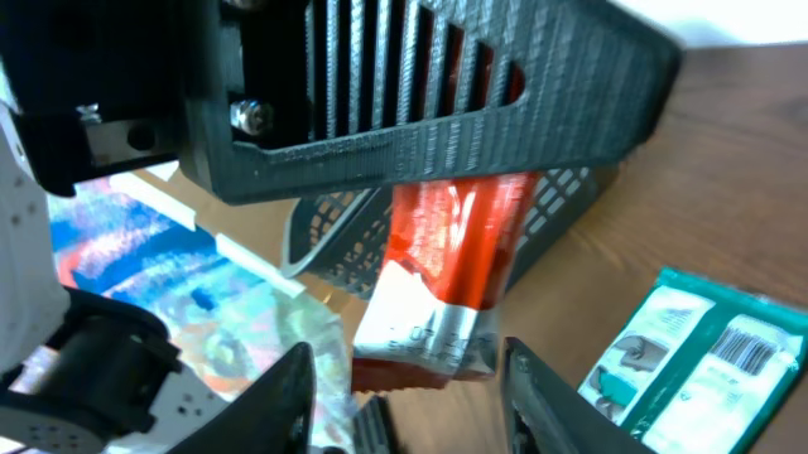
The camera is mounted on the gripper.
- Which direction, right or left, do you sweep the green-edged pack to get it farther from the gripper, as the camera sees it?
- Right.
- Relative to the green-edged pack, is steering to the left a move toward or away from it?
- Away from.
